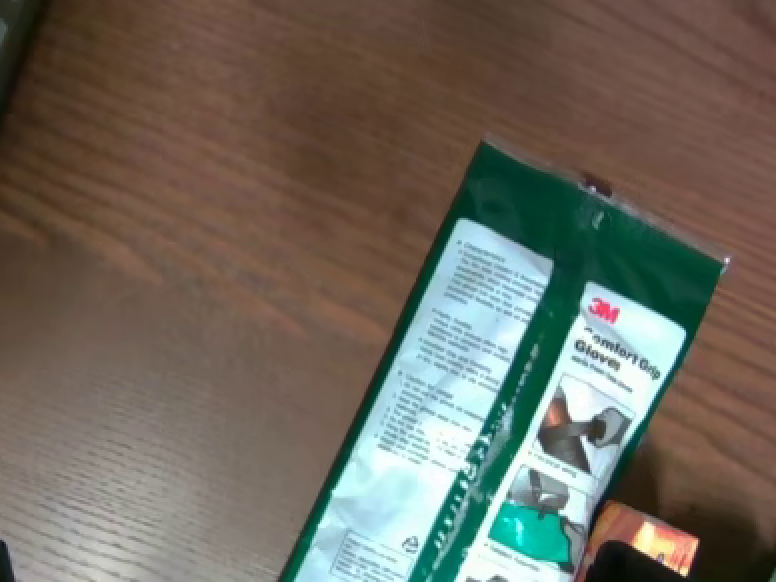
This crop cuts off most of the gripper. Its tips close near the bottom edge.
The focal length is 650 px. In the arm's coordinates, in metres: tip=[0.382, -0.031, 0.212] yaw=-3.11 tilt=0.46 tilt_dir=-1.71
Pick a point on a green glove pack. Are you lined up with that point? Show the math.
Green glove pack: at (563, 295)
Where the gripper would land: (255, 413)
Offset right in the picture ≈ 0.147 m
Offset up in the picture ≈ 0.058 m
Picture right, in the arm's axes = (cos(yaw), sin(yaw)) = (cos(-3.11), sin(-3.11)) = (-1.000, -0.032)
Picture up, in the arm's axes = (-sin(yaw), cos(yaw)) = (0.032, -1.000)
Move = offset right × picture right + offset up × picture up = 0.147 × (-1.000, -0.032) + 0.058 × (0.032, -1.000) = (-0.145, -0.063) m
New position = tip + move = (0.382, -0.031) + (-0.145, -0.063) = (0.237, -0.094) m
Length of the move = √((-0.145)² + (-0.063)²) = 0.158 m
Lined up (within 0.02 m)? 0.158 ≥ 0.02, so no
